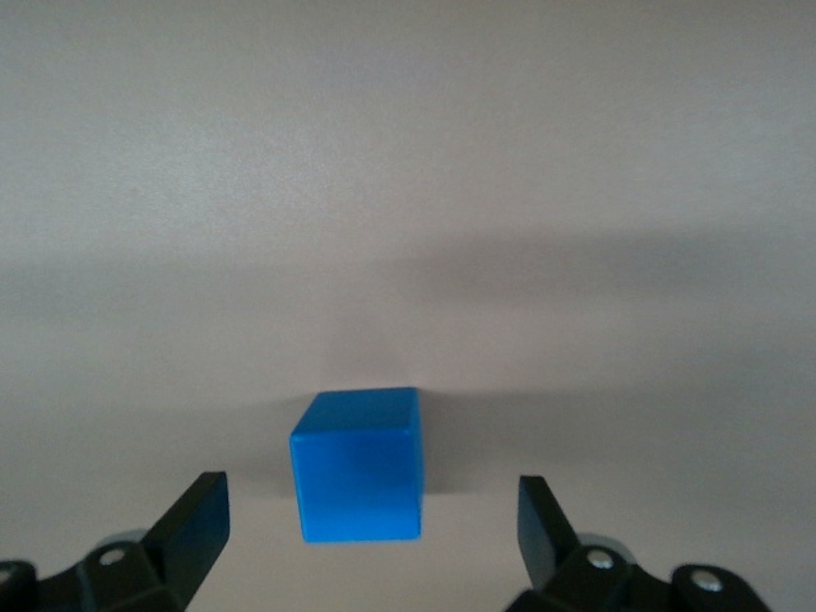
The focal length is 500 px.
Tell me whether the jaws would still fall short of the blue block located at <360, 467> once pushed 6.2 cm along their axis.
No
